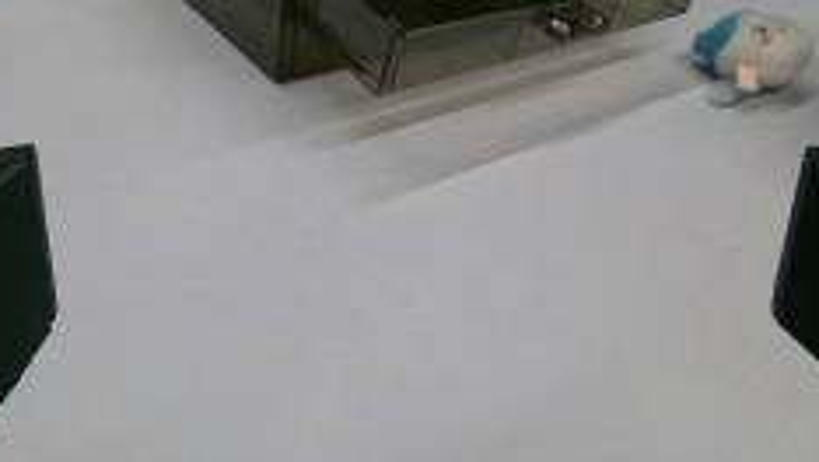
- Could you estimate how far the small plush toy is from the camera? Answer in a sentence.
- Measured from the camera, the small plush toy is 42.5 cm away.
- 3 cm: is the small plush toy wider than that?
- yep
